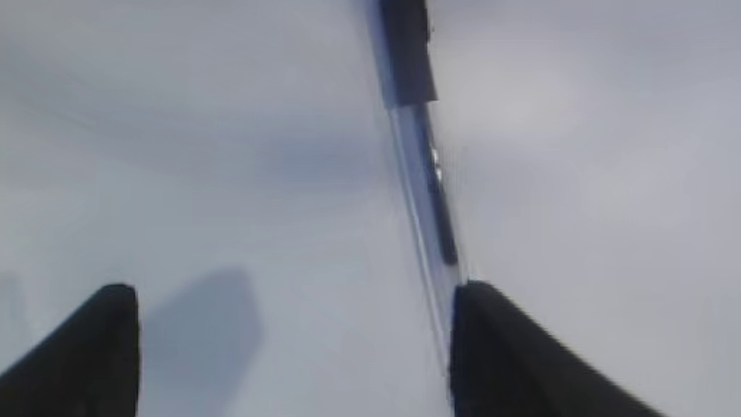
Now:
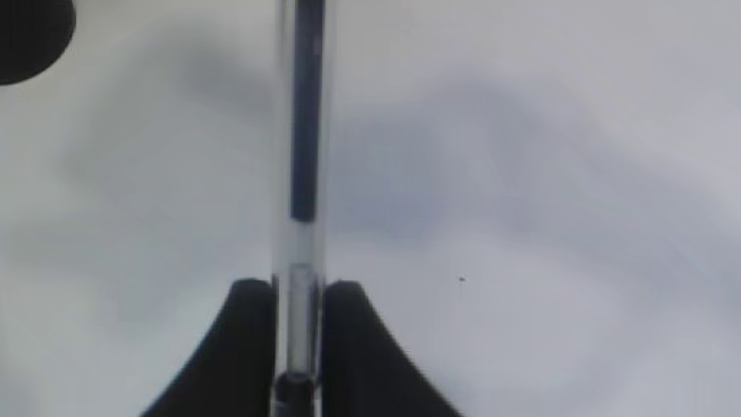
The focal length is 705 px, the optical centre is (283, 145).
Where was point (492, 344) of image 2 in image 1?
[502, 179]
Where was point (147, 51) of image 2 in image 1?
out of view
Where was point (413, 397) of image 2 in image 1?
on the gripper
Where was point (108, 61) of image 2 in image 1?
out of view
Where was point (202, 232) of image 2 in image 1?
out of view
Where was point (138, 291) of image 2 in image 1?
out of view
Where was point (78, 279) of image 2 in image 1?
out of view
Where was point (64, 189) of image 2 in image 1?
out of view
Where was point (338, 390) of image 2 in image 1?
on the gripper
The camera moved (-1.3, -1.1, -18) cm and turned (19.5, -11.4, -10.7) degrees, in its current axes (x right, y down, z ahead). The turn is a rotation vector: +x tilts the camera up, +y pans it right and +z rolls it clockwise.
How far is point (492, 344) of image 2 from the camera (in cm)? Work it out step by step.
In image 1: (502, 179)
Lens distortion: small
Without the rotation = (502, 179) rotated by (-19.5, 11.4, 10.7) degrees = (661, 513)
Parallax in x = 661 - 492 = 169 px
Pixels from centre = 661 - 283 = 378 px
Depth = (focal length · move right - pixels from centre · move ahead) / parallax = (705 · (-1.3) - 378 · (-18)) / 169 = (-916.5 - (-6804)) / 169 = 5887.5 / 169 = 34.8 cm
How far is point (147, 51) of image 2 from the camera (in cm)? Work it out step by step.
In image 1: out of view, so can't triangulate
Depth by eye ≈ 40.6 cm
